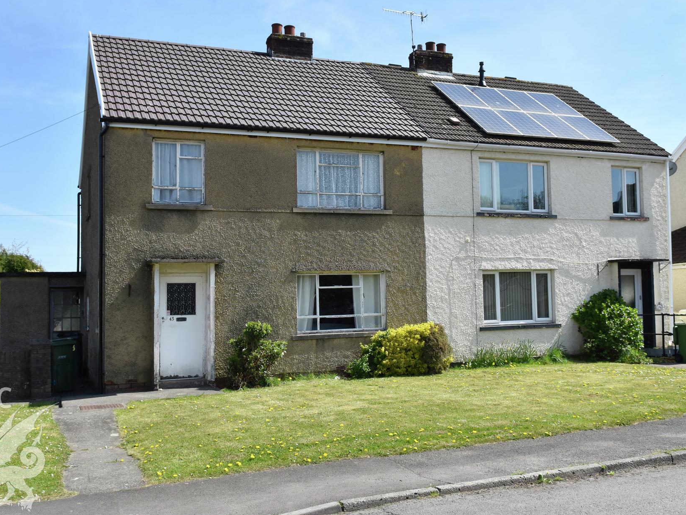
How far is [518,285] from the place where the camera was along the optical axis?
17371 mm

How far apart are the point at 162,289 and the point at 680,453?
979 centimetres

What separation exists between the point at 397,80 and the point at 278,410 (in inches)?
472

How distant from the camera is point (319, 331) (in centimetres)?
1495

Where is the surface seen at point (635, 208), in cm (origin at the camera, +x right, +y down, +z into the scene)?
(831, -138, 1893)

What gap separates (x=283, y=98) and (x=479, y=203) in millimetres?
5540

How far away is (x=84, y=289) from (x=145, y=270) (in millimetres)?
4194

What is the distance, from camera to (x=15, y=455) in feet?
25.9

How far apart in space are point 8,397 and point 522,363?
11519mm

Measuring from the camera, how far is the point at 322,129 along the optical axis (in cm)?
1495

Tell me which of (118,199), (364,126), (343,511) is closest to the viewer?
(343,511)

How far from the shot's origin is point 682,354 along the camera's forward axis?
1745cm

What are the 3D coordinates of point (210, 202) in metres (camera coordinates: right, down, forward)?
(-2.81, -1.17, 14.06)

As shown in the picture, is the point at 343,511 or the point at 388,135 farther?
the point at 388,135

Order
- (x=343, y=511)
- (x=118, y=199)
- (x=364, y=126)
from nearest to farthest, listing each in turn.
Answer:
(x=343, y=511)
(x=118, y=199)
(x=364, y=126)

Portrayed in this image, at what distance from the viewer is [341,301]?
15.3 metres

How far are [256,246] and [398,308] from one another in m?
3.71

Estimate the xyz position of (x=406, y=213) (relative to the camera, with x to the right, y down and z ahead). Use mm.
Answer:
(1523, -1042, 15863)

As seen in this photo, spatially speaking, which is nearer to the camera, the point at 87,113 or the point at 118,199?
the point at 118,199

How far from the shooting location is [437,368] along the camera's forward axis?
14.8 metres

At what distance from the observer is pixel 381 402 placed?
1116 centimetres

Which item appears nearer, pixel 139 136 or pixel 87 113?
pixel 139 136

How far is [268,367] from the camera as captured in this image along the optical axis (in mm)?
13614
